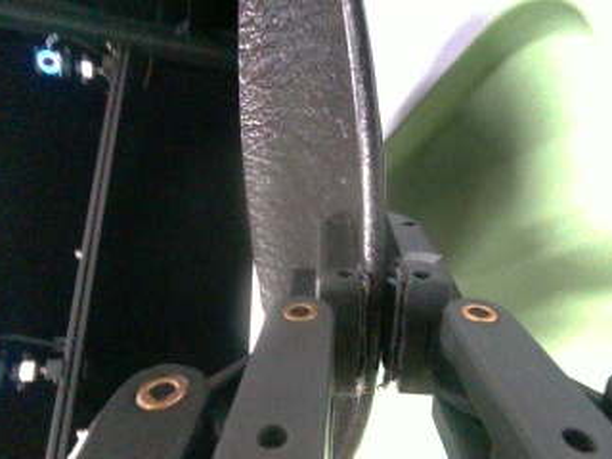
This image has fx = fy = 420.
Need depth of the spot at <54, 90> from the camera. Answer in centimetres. 124.3 cm or so.
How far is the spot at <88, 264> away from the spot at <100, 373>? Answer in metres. Around 0.388 m.
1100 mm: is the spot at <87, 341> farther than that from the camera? Yes.
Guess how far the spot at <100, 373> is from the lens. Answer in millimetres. Somewhere near 1443 mm.
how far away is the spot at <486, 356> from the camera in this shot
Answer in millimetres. The spot at <486, 356> sits about 60 mm away.
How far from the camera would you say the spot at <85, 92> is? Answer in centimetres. About 126.4 cm from the camera.
